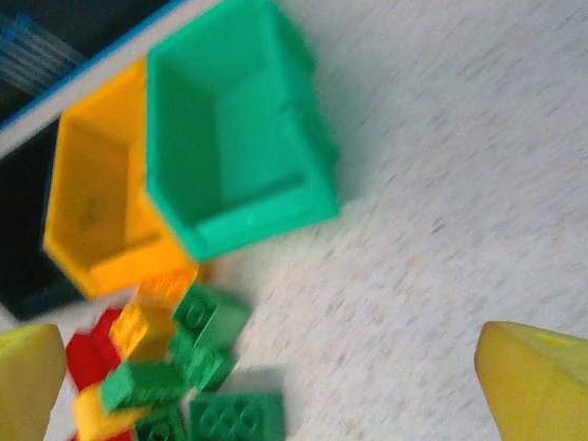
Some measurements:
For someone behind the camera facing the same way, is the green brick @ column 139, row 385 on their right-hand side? no
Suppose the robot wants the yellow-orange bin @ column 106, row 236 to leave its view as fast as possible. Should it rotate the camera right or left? right
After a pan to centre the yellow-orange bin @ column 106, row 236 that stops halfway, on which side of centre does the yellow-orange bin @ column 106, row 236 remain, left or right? left
